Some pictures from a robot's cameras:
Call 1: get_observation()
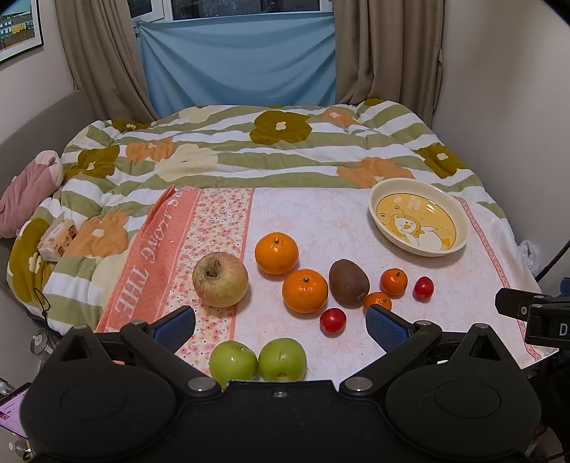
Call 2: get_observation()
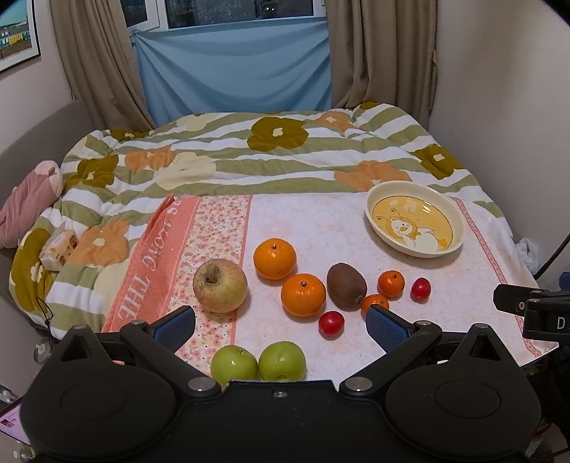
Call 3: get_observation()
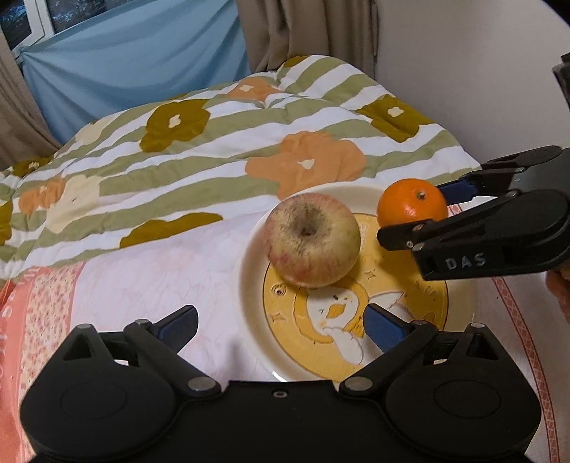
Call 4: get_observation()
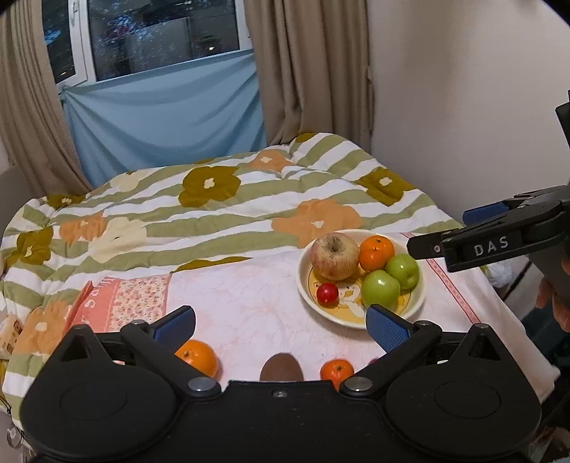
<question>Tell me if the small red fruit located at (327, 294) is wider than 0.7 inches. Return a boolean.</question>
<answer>True</answer>
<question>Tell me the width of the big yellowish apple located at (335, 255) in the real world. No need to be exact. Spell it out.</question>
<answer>Three inches.</answer>
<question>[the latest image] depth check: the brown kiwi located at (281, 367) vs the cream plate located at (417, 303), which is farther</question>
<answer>The cream plate.</answer>
